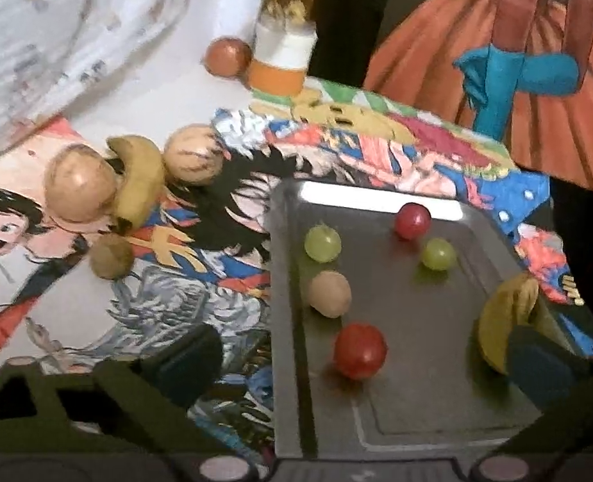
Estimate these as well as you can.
distance point x=492, y=124 to the small brownish fruit at x=111, y=257 - 81.6 cm.
the metal tray at x=424, y=419-point x=492, y=124 closer to camera - The metal tray at x=424, y=419.
farther from viewpoint the orange-and-white cup at x=283, y=60 vs the big red fruit at x=360, y=352 - The orange-and-white cup.
dist the big red fruit at x=360, y=352 to the orange-and-white cup at x=283, y=60 - 46.6 cm.
point x=73, y=222 or the small brownish fruit at x=111, y=257 farther away - Point x=73, y=222.
closest to lens, point x=94, y=358 or point x=418, y=214 - Point x=94, y=358.
more distant of point x=120, y=411 / point x=288, y=184 - Point x=288, y=184.
real distance point x=288, y=184 to the metal tray at x=424, y=419 - 22.9 cm.
